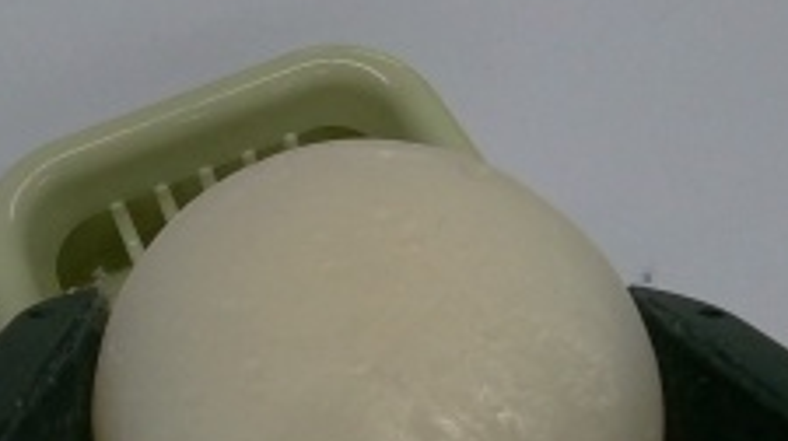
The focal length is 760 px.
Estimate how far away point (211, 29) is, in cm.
18.5
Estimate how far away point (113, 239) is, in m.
0.145
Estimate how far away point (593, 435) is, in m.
0.076
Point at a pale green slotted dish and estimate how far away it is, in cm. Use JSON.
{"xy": [71, 204], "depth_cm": 13.5}
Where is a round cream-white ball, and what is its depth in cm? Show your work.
Location: (379, 414)
Edge pixels: (96, 420), (660, 420)
Size in the image = 660 - 96 = 564 px
Real size ≈ 6.0 cm
Distance = focal length × real size / size in the image = 760 × 6.0 / 564 = 8.1 cm
